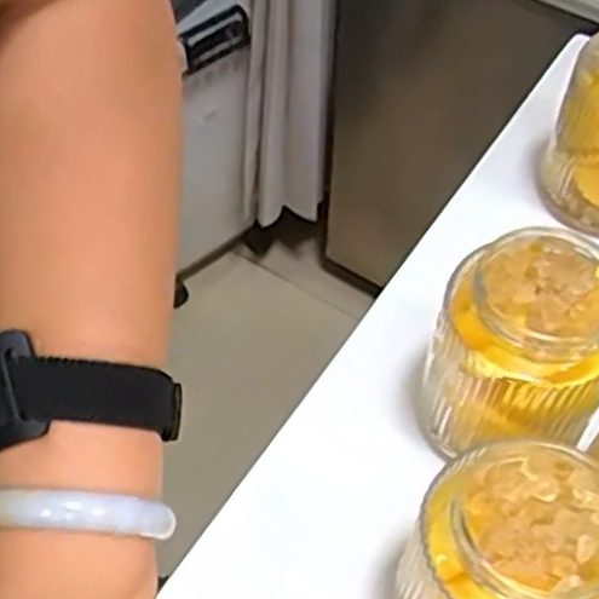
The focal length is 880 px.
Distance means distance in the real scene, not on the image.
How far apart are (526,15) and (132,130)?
2.866 ft

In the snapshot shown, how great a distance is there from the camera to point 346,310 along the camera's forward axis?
1.601 metres

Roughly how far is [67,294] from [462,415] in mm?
219

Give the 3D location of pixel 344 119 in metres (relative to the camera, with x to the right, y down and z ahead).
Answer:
(0.068, -0.273, 1.405)

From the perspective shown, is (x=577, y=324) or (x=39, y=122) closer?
(x=39, y=122)

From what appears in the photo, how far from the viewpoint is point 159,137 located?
30.0 centimetres

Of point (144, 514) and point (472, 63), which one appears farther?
point (472, 63)

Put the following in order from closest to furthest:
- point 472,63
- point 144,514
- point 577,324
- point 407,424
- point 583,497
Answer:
1. point 144,514
2. point 583,497
3. point 577,324
4. point 407,424
5. point 472,63

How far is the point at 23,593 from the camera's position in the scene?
26.6 cm

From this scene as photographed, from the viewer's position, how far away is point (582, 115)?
54.5cm

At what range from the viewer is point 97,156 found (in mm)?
284

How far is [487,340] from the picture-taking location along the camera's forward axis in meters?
0.404

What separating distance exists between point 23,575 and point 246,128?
4.060 ft

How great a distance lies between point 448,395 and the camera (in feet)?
1.395

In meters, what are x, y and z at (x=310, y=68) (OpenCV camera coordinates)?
(0.015, -0.331, 1.332)

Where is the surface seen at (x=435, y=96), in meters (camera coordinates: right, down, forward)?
(0.184, -0.273, 1.256)

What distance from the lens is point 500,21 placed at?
109.2 cm

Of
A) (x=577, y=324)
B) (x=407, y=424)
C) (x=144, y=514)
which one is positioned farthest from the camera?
(x=407, y=424)

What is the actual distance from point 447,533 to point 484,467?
30mm

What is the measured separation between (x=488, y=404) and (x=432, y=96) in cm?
89.9

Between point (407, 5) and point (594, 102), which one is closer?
point (594, 102)

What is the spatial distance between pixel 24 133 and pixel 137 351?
0.075m

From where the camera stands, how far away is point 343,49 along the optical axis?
1.309m
